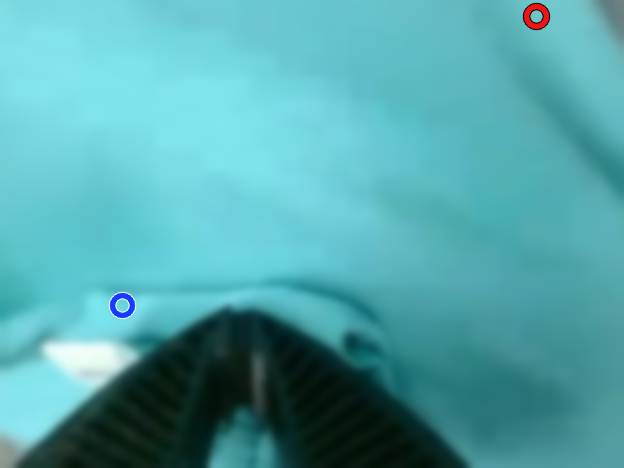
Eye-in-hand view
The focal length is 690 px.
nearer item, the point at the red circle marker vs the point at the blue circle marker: the point at the red circle marker
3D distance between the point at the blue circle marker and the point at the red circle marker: 9.7 cm
